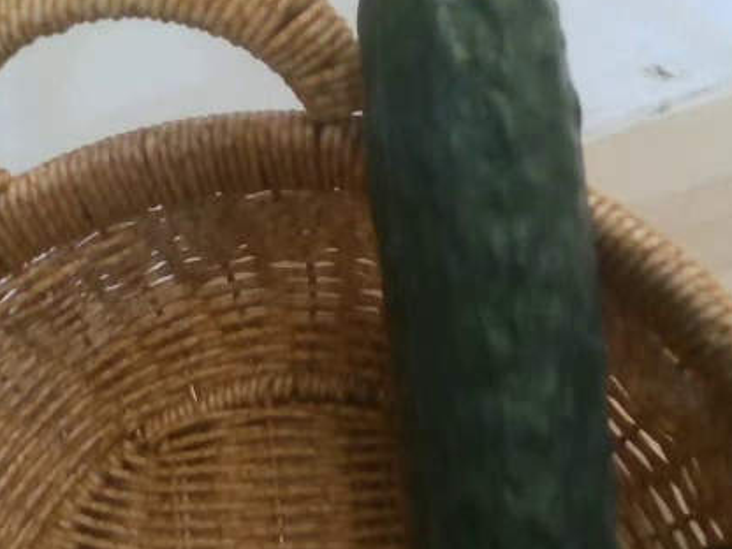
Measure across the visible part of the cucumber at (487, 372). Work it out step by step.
Physical size ≈ 3.7 cm
Edges: (396, 383), (604, 359)
Size in the image = √((604 - 396)² + (383 - 359)²) = 209 px
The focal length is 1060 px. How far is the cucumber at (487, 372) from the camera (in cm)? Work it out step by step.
Distance = focal length × physical size / size in the image = 1060 × 3.7 / 209 = 18.8 cm
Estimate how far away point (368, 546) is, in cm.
27.4
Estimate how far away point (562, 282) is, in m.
0.182
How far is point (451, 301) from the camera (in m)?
0.185
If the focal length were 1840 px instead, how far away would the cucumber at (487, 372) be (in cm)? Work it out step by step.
Distance = focal length × physical size / size in the image = 1840 × 3.7 / 209 = 32.6 cm
